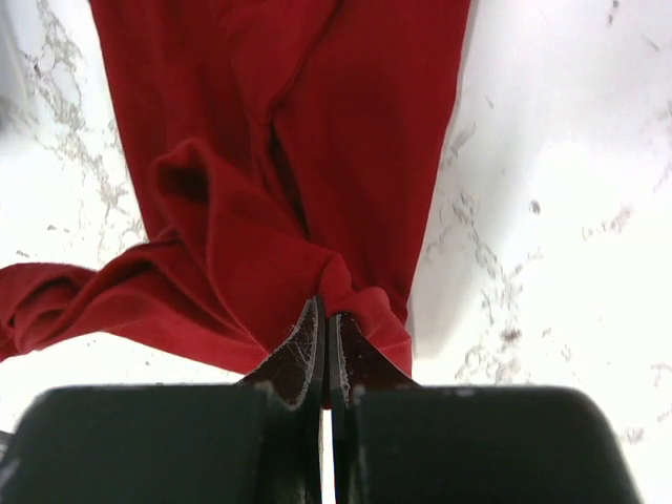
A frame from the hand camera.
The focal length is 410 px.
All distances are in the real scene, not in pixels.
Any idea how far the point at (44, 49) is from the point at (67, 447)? I'd say 15.1 inches.
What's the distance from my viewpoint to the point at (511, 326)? It's 10.1 inches away.
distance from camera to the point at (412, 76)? About 8.5 inches from the camera.
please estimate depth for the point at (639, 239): Close to 8.4 inches.
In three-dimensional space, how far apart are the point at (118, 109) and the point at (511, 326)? Looks like 12.0 inches.
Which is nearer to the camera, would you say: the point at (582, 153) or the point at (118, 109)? The point at (582, 153), by the look of it.
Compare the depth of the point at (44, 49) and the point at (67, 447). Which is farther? The point at (44, 49) is farther.
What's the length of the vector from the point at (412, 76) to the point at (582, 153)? I'd say 3.8 inches.
